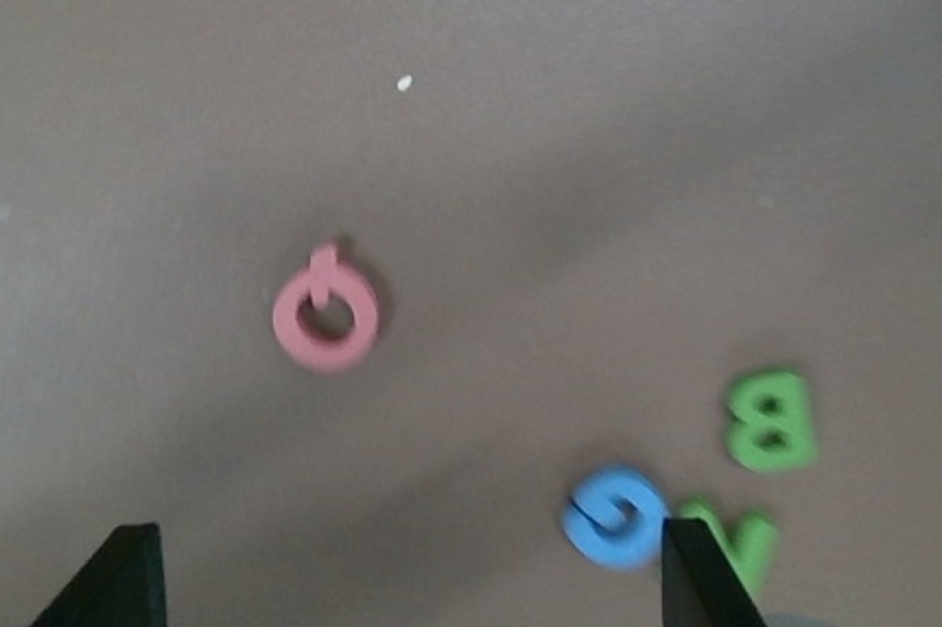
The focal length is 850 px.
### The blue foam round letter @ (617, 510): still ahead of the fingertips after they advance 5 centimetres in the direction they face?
yes

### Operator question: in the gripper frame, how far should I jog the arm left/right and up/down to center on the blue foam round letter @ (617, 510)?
6.1 centimetres right, 4.6 centimetres down

